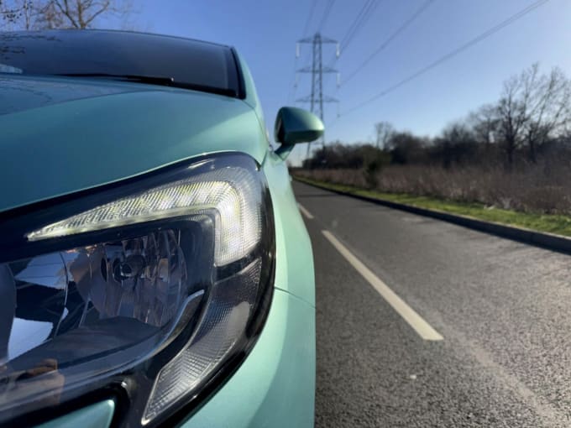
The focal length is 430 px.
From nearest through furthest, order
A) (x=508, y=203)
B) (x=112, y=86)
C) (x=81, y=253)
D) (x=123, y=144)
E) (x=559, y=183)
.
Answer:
(x=81, y=253) < (x=123, y=144) < (x=112, y=86) < (x=559, y=183) < (x=508, y=203)

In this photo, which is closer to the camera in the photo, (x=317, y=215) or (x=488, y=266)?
(x=488, y=266)

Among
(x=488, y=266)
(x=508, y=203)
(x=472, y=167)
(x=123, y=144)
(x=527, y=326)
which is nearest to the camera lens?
(x=123, y=144)

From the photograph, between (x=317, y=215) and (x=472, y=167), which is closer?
(x=317, y=215)

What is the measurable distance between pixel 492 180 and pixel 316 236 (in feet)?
29.2

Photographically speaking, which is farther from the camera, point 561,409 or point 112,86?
point 561,409

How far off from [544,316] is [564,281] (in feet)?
4.58

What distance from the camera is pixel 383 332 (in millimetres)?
3174

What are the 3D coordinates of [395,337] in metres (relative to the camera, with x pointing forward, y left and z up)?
(3.06, -0.78, -0.88)

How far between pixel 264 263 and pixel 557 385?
2225 mm

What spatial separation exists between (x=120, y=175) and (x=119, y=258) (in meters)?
0.16

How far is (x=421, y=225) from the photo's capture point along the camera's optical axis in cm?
967

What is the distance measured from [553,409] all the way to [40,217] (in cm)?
238

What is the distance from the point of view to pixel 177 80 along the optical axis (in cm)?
189

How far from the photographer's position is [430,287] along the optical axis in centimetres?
436

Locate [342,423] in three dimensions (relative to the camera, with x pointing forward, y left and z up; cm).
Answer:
(204, -27, -99)

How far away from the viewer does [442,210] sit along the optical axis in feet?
40.1

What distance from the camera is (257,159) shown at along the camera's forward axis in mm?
1108

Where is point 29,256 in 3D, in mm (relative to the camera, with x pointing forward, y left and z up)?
(703, 416, -69)

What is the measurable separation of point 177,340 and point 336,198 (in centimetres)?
1931

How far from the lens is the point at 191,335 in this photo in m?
0.77

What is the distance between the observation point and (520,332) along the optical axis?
3117mm

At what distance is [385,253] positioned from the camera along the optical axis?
243 inches
